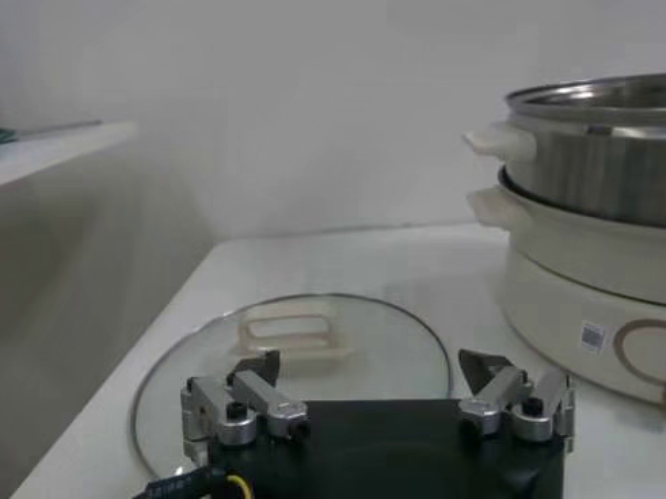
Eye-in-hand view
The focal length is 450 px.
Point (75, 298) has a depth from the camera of 818 mm.
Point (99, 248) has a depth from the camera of 781 mm.
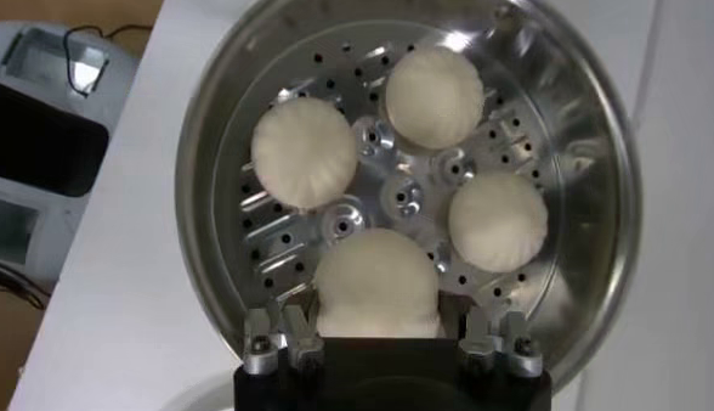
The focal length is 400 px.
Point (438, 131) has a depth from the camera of 300 mm.
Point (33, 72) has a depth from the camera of 948 mm.
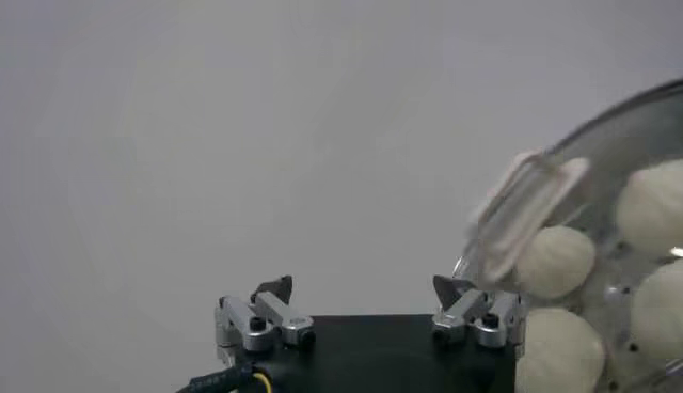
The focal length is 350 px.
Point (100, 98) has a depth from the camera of 615 mm.
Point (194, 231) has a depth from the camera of 605 mm.
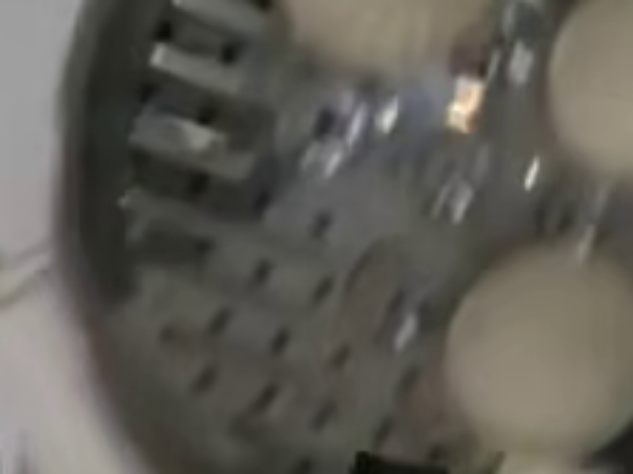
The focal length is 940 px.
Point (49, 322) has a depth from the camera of 476 mm.
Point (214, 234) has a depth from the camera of 356 mm.
